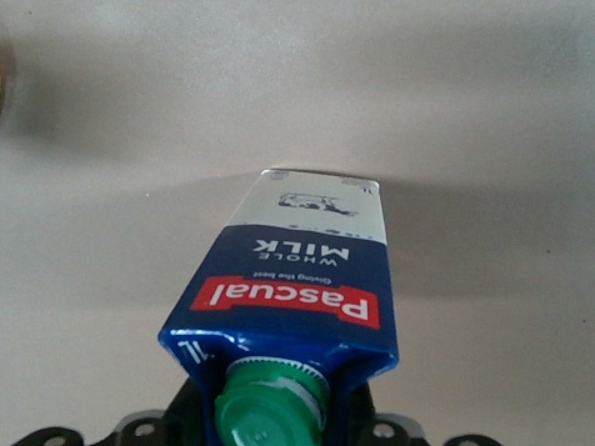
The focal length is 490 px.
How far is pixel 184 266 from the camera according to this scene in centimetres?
34.1

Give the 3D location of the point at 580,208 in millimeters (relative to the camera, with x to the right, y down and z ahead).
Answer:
(176, -9, 295)

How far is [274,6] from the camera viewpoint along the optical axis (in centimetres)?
27.8

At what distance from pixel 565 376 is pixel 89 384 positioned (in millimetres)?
359

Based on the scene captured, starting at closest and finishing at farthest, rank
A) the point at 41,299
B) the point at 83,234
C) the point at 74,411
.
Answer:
1. the point at 83,234
2. the point at 41,299
3. the point at 74,411

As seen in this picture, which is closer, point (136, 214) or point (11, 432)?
point (136, 214)

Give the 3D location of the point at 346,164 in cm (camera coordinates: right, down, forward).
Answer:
(3.1, -3.7, 30.3)

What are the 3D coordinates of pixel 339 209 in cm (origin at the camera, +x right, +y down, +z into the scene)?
(2.0, -0.6, 22.5)

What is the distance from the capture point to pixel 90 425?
0.400 metres

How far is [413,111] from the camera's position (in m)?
0.288

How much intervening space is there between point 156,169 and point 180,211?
0.032 metres

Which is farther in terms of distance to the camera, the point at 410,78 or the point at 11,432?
the point at 11,432

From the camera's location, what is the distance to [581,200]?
29.3 centimetres

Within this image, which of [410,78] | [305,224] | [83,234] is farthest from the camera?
[83,234]

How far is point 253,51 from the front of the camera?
288 millimetres

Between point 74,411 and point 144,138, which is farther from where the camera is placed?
point 74,411

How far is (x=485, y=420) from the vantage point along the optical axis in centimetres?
35.4

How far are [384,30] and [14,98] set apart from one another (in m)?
0.237

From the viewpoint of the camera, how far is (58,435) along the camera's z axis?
0.111m

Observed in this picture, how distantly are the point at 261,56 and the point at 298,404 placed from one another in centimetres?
21.8

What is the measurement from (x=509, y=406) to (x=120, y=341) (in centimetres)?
29.3

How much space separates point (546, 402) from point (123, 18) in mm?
384

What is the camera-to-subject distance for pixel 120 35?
0.964 ft
